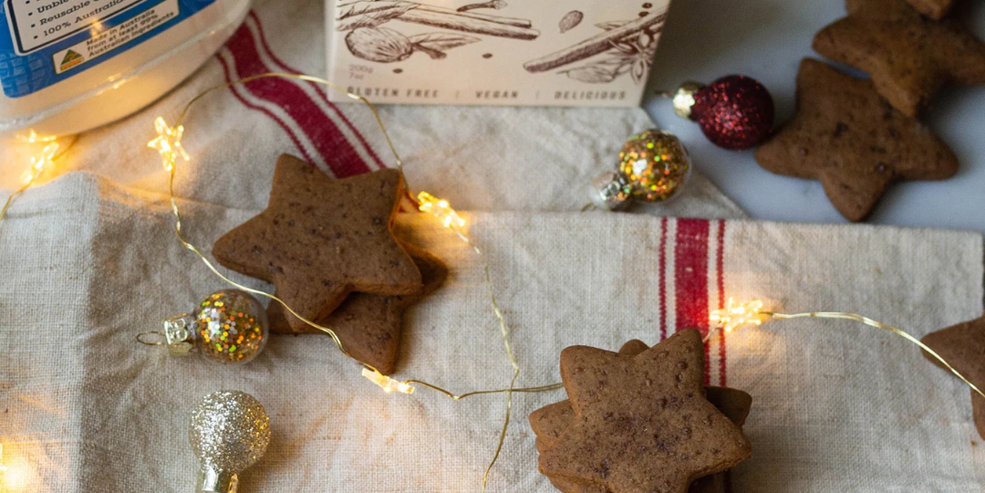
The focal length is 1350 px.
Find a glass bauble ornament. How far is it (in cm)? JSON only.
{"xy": [220, 329], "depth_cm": 44.7}
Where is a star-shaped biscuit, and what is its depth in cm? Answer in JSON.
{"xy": [324, 239], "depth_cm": 46.0}
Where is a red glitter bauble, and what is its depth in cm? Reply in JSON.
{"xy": [734, 111], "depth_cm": 49.5}
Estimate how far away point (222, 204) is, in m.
0.492
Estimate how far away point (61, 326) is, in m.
0.450
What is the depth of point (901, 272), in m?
0.496
